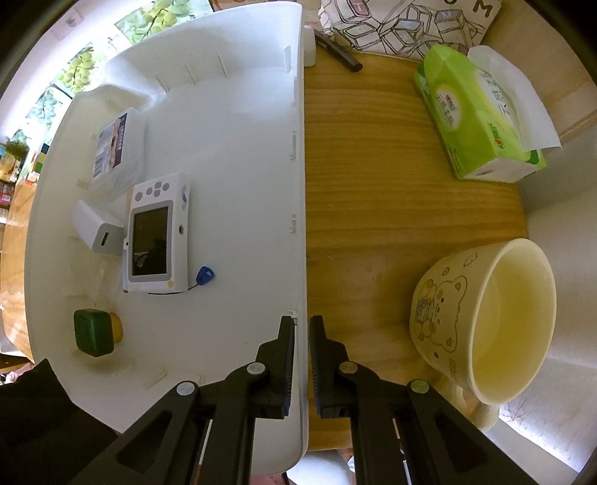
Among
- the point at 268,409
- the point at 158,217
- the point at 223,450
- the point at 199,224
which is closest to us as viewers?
the point at 223,450

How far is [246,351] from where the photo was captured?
0.225 meters

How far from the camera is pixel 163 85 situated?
23.6cm

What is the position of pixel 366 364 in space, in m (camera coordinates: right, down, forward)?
(0.071, 0.112, 0.227)

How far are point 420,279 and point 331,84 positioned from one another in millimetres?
284

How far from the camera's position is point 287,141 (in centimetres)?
24.4

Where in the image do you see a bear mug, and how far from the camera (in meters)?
(485, 328), 0.179 meters

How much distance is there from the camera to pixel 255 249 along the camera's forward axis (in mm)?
234

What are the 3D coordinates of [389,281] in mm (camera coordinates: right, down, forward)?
(94, 22, 233)

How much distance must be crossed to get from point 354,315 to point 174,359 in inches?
8.24

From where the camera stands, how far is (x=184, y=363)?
221 mm

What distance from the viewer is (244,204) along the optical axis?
23.9cm

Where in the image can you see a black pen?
(340, 52)

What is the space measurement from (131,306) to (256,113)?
28.7 cm

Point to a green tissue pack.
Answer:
(478, 112)

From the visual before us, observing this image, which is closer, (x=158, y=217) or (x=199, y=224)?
(x=158, y=217)

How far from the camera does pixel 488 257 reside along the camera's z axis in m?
0.127

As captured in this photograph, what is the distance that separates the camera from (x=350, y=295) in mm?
233

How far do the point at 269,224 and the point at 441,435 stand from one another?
0.735 feet
